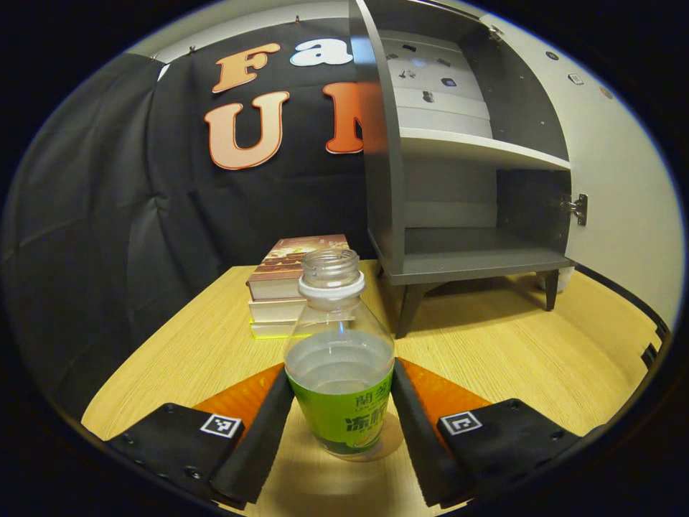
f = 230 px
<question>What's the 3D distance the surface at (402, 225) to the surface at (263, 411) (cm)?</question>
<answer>Around 26.0cm.</answer>
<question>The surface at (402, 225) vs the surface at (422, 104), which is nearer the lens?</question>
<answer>The surface at (402, 225).</answer>
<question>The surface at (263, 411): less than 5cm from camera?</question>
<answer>No.</answer>
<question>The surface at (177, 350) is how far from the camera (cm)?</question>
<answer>Around 31.0cm.</answer>
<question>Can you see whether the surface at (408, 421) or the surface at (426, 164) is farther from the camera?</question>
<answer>The surface at (426, 164).</answer>
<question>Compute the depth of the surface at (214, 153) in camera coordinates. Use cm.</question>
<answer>Around 66.1cm.</answer>
